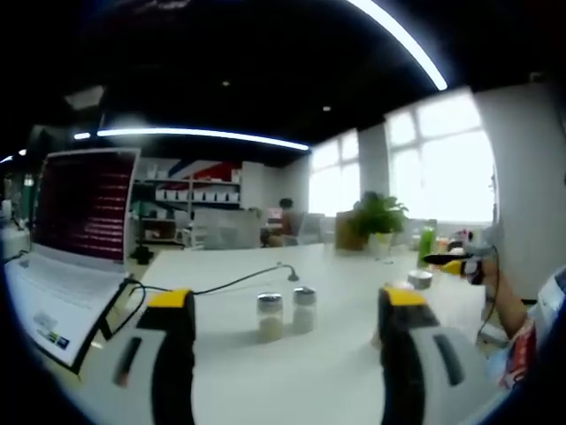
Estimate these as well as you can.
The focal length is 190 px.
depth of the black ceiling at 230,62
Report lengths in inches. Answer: 66.6 inches.
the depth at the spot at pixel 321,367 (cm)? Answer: 20.5 centimetres.
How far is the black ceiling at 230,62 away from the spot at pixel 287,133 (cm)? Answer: 214.8 centimetres.
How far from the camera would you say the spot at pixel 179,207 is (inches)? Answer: 171.8 inches.
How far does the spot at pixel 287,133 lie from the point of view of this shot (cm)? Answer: 370.3 centimetres.
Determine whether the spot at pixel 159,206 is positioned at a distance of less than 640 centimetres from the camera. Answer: Yes.
